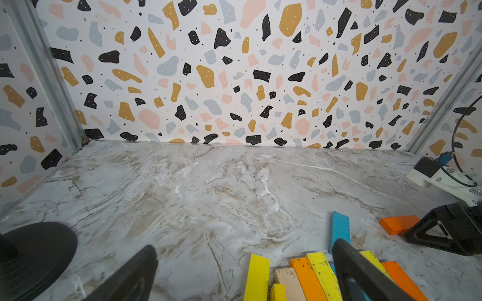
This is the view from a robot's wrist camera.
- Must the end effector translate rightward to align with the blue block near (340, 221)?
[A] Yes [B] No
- [A] Yes
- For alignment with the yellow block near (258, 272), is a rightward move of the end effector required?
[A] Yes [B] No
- [A] Yes
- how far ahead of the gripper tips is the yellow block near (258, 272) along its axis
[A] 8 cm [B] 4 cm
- [A] 8 cm
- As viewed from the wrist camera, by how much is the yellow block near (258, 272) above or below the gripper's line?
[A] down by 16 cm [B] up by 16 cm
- [A] down by 16 cm
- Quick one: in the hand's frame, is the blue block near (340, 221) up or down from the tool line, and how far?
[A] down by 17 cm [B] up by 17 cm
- [A] down by 17 cm
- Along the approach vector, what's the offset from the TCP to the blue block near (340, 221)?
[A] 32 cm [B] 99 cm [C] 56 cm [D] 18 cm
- [D] 18 cm
